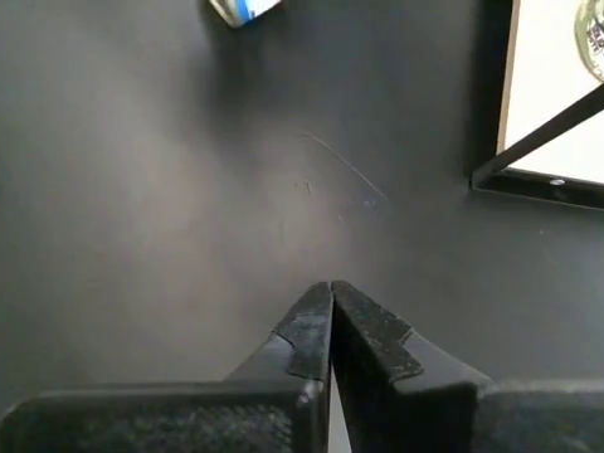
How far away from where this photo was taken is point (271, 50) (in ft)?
0.988

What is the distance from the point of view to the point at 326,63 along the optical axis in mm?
299

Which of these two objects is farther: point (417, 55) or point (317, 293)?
point (417, 55)

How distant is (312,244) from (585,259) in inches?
7.21

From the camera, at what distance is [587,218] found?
28.0 cm

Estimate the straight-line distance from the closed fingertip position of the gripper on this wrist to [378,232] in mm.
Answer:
178

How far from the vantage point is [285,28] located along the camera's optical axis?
0.996ft

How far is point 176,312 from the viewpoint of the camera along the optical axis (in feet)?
0.910

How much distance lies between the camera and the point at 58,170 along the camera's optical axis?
0.957 ft

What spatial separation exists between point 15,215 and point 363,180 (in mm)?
248

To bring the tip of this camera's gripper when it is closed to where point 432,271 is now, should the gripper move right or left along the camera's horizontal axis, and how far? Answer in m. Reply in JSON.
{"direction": "right", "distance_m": 0.078}

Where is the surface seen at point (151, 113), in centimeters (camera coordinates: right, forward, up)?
(-10.9, 29.6, 8.2)

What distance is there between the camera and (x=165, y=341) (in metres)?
0.275

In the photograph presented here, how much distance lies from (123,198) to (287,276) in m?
0.128

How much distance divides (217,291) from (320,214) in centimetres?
8.8

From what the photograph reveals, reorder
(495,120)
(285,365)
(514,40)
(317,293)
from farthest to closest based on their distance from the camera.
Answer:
(495,120)
(514,40)
(317,293)
(285,365)

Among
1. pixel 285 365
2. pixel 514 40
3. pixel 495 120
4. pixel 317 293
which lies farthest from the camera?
pixel 495 120

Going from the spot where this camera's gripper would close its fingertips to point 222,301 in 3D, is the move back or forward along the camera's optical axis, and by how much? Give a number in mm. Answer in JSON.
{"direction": "forward", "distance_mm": 168}

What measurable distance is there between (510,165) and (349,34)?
0.152 m

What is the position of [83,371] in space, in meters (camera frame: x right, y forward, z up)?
(-0.148, 0.273, -0.099)

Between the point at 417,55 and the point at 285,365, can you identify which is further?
the point at 417,55

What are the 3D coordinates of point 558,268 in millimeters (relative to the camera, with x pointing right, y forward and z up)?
(171, 275, -28)

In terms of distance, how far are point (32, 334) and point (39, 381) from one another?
0.033 meters

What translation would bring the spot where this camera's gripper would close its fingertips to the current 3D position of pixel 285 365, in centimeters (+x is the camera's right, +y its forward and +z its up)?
(-1.1, -4.6, -0.3)

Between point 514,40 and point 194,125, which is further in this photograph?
point 194,125

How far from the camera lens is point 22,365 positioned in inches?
10.83

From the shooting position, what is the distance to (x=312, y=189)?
28.6 cm
